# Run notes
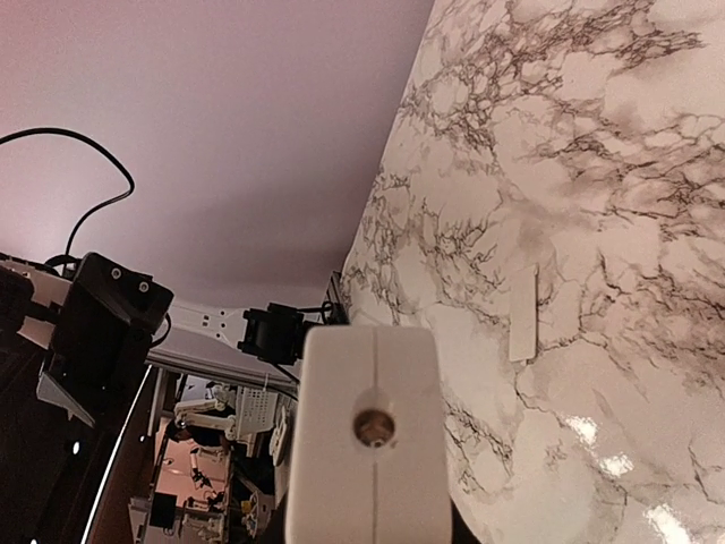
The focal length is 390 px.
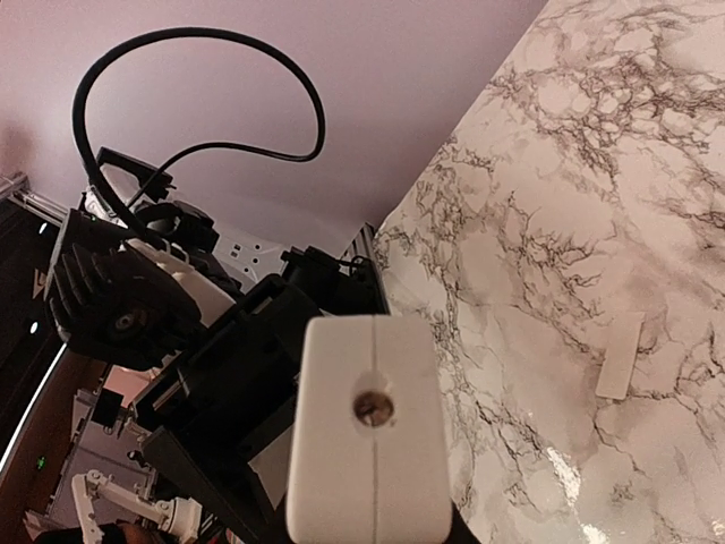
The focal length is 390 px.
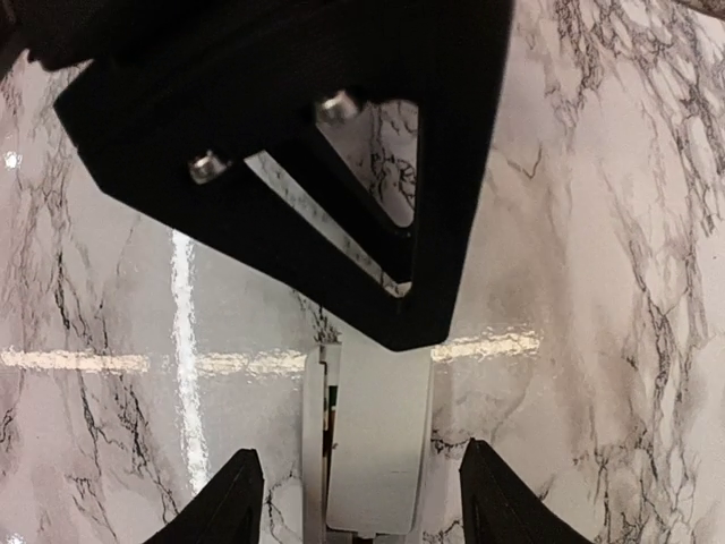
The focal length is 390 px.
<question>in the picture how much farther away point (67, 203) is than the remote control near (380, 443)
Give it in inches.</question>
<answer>1.2</answer>
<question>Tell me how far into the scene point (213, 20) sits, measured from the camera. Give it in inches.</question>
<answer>1.5</answer>
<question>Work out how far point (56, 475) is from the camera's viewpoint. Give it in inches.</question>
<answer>4.4</answer>
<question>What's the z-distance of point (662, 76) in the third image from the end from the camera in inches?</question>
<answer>5.9</answer>
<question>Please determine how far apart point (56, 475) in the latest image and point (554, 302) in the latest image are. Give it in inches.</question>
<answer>8.1</answer>
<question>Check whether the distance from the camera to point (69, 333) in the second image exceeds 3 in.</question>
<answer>Yes.</answer>
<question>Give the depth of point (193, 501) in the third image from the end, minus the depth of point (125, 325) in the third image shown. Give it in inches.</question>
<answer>108.4</answer>
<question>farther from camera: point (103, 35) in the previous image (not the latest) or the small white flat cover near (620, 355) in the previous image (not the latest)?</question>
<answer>point (103, 35) in the previous image (not the latest)</answer>
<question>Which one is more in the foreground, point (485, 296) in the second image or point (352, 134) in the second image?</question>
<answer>point (485, 296) in the second image</answer>
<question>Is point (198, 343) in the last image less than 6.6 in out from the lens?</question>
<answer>Yes.</answer>
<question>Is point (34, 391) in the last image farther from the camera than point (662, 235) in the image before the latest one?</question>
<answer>No.</answer>
